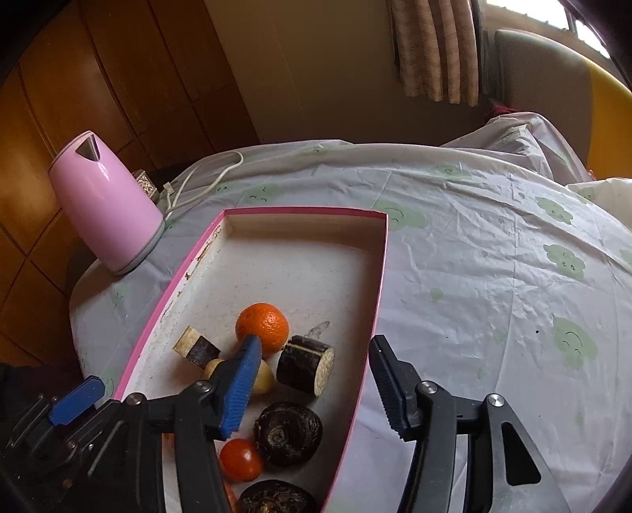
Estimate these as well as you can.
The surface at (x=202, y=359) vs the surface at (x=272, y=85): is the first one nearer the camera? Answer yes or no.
yes
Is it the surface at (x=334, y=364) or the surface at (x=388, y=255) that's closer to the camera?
the surface at (x=334, y=364)
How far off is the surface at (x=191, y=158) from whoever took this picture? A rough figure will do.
1.14m
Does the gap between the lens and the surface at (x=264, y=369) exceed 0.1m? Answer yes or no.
yes
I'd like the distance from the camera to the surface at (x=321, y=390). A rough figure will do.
0.15m
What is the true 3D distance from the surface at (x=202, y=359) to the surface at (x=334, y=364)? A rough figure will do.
0.10m
